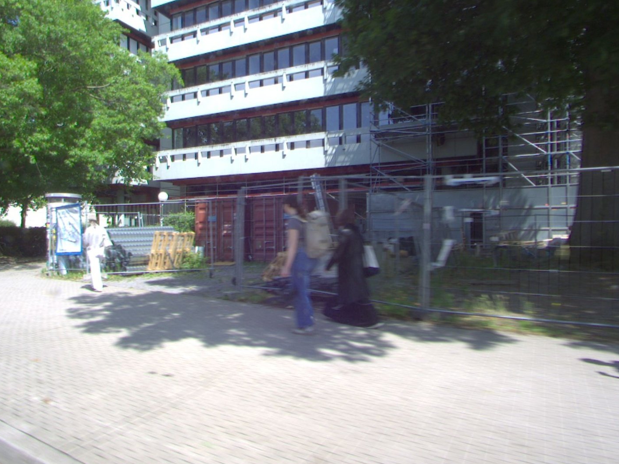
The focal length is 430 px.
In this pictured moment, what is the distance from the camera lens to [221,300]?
774cm

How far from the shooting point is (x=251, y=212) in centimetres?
1755

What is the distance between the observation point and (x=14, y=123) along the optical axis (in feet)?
52.3

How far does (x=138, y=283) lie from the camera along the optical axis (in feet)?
34.4

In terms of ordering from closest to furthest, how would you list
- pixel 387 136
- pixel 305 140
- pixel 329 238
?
pixel 329 238
pixel 387 136
pixel 305 140

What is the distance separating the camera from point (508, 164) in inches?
971

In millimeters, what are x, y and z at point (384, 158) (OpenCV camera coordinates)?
(4583, -4402, 27099)

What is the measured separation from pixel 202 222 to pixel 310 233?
526 inches

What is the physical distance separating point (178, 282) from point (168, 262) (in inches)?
110

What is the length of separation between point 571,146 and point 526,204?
439 cm

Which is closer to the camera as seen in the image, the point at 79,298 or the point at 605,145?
the point at 79,298

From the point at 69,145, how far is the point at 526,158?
21894 millimetres

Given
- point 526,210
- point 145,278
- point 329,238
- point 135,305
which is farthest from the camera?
point 526,210

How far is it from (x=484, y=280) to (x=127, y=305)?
27.6ft

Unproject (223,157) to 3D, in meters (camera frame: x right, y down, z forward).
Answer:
(-6.43, -5.31, 31.51)

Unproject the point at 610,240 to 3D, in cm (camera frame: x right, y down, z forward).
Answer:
(762, 20, 1175)

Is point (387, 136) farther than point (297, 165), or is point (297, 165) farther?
point (297, 165)

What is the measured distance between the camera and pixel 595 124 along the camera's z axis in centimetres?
1072

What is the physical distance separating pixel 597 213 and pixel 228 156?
83.4 feet

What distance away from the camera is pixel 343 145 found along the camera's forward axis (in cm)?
2794

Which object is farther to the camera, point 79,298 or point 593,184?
point 593,184

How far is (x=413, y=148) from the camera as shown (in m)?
26.4

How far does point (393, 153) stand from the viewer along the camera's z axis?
26906 mm
